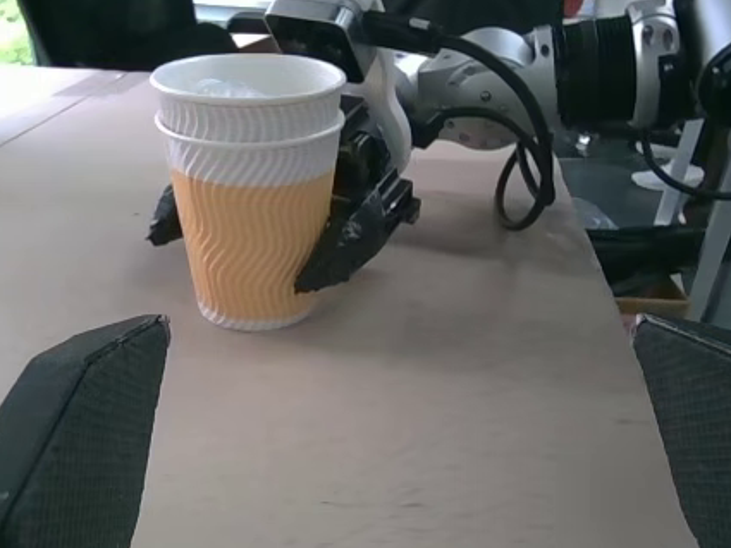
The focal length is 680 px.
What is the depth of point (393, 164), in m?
0.33
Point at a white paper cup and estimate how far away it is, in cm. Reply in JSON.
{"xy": [239, 119], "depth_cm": 23.3}
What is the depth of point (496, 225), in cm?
37.2
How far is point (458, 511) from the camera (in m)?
0.19
